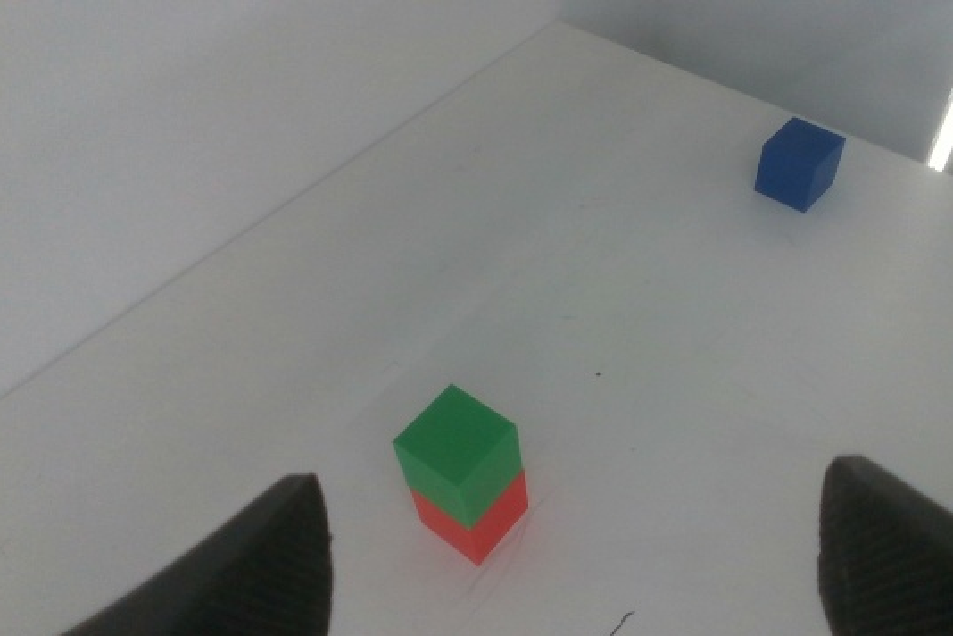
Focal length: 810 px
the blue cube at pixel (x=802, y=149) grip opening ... 6.7 cm.
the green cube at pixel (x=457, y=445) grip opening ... 6.6 cm.
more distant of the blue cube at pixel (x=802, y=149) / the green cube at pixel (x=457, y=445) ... The blue cube.
